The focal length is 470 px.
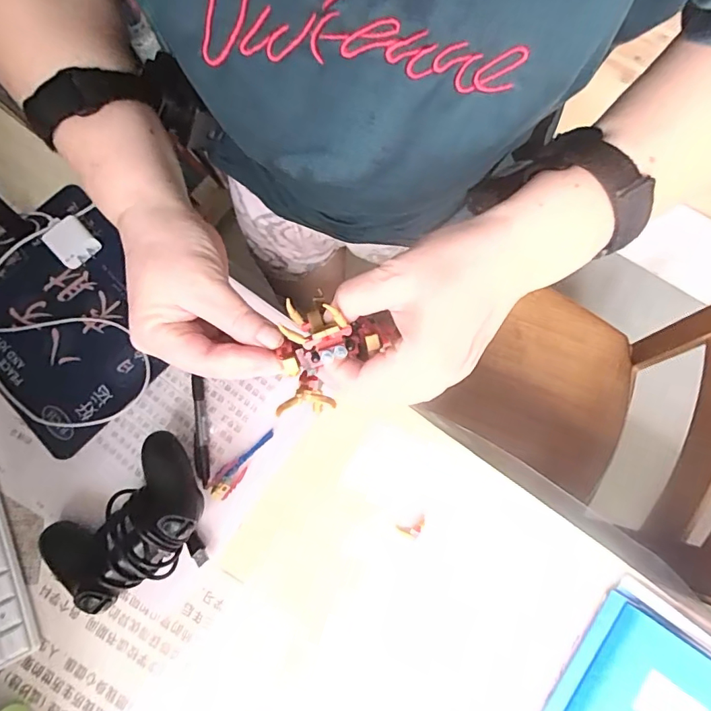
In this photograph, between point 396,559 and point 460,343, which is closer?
point 460,343

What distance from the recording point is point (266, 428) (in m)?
0.466

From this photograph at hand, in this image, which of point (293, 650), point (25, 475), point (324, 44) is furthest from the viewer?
point (25, 475)

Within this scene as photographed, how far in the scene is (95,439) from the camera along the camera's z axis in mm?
468

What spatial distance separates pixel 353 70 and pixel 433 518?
364 mm

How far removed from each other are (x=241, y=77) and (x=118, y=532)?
0.363m

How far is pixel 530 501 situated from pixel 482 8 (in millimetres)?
380

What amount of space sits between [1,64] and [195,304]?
18.5 cm

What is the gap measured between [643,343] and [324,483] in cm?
64.6

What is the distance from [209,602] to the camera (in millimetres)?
429

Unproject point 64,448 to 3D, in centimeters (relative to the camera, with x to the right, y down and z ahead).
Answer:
(-28.9, 9.3, 46.6)

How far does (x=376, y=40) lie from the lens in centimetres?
22.8

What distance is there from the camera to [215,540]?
440 millimetres

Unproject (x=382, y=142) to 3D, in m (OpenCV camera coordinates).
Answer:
(0.016, -0.128, 0.281)

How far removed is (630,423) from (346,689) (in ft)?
2.062

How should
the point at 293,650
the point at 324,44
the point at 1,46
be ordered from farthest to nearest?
the point at 293,650 → the point at 1,46 → the point at 324,44

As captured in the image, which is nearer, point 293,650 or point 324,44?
point 324,44

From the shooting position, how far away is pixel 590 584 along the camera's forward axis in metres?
0.411

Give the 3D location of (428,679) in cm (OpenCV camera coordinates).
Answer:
(6.2, 27.6, 40.0)

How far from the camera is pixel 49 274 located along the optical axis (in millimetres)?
516

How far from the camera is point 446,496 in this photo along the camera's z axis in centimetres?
44.0

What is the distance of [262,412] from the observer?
47.2 cm
